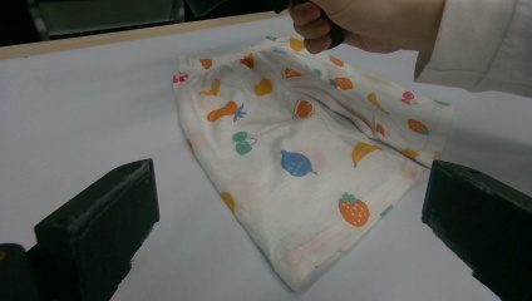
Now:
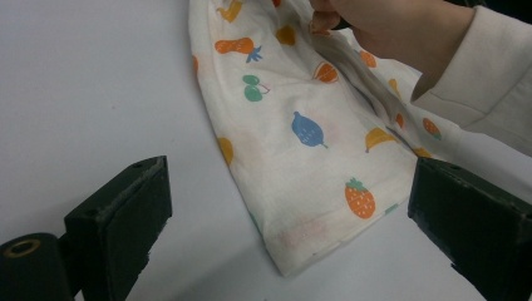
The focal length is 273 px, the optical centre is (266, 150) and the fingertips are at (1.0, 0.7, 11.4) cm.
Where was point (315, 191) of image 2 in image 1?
[311, 213]
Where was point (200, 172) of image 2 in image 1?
[210, 224]
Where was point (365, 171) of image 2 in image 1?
[356, 184]
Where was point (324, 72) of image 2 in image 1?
[301, 108]
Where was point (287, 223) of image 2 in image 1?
[289, 246]
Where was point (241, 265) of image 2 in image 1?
[254, 289]
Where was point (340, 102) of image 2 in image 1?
[321, 130]
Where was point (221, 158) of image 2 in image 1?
[227, 209]
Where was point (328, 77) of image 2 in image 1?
[305, 112]
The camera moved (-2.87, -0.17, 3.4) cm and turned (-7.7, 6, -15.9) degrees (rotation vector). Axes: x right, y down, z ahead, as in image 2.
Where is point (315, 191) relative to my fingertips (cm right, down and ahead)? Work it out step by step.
In image 1: (311, 213)
Lens distortion: small
With the camera's turn undone = (311, 213) rotated by (7.7, -6, 15.9) degrees = (268, 181)
Disparity in x = 268 - 315 = -47 px
Pixels from centre = 268 - 266 = 2 px
Depth = (focal length * move right - pixels from centre * move ahead) / disparity = (273 * (-2.87) - 2 * 3.4) / (-47) = (-783.51 - 6.8) / (-47) = -790.31 / (-47) = 16.8 cm
Right of the camera = (x - centre x) * depth / focal length = (315 - 266) * 16.8 / 273 = 3.0 cm
Down from the camera = (y - centre y) * depth / focal length = (191 - 150) * 16.8 / 273 = 2.5 cm
Offset = (right, down, depth) - fingertips = (3.0, 2.5, 16.8) - (1.0, 0.7, 11.4) = (2.0, 1.8, 5.4) cm
Would the fingertips close on that exact spot? no
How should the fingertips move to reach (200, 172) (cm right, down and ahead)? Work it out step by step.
In image 1: (210, 224)
Lens distortion: small
With the camera's turn undone = (210, 224) rotated by (7.7, -6, 15.9) degrees = (168, 166)
Disparity in x = 168 - 200 = -32 px
Pixels from centre = 168 - 266 = -98 px
Depth = (focal length * move right - pixels from centre * move ahead) / disparity = (273 * (-2.87) - (-98) * 3.4) / (-32) = (-783.51 - (-333.2)) / (-32) = -450.31 / (-32) = 14.1 cm
Right of the camera = (x - centre x) * depth / focal length = (200 - 266) * 14.1 / 273 = -3.4 cm
Down from the camera = (y - centre y) * depth / focal length = (172 - 150) * 14.1 / 273 = 1.1 cm
Offset = (right, down, depth) - fingertips = (-3.4, 1.1, 14.1) - (1.0, 0.7, 11.4) = (-4.4, 0.4, 2.7) cm
Would the fingertips close on that exact spot? no
